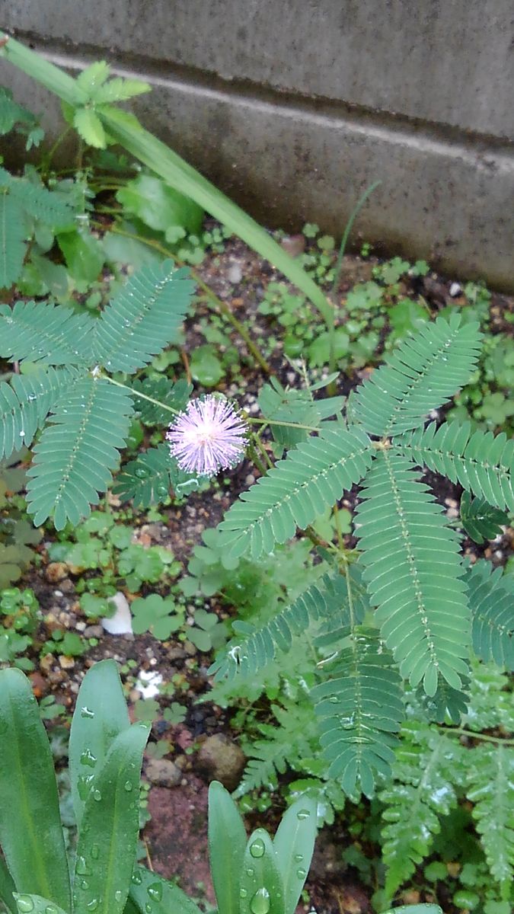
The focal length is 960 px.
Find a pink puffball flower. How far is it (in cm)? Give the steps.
Location: (208, 436)
Edge pixels: (181, 469), (231, 404)
Size in pixels = √((231 - 181)² + (469 - 404)²) = 82 px
Physical size ≈ 1.9 cm
Distance from the camera = focal length · physical size / size in pixels = 960 · 1.9 / 82 = 22.2 cm
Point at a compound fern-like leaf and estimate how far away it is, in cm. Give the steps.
Location: (413, 575)
Edge pixels: (384, 451), (433, 694)
Size in pixels = √((433 - 384)² + (694 - 451)²) = 248 px
Physical size ≈ 5.4 cm
Distance from the camera = focal length · physical size / size in pixels = 960 · 5.4 / 248 = 20.9 cm
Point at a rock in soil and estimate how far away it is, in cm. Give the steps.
Location: (221, 760)
Edge pixels: (207, 737), (236, 786)
Size in pixels = √((236 - 207)² + (786 - 737)²) = 57 px
Physical size ≈ 1.9 cm
Distance from the camera = focal length · physical size / size in pixels = 960 · 1.9 / 57 = 32.0 cm
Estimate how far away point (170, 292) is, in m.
0.258
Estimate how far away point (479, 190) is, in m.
0.386
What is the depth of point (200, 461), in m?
0.228
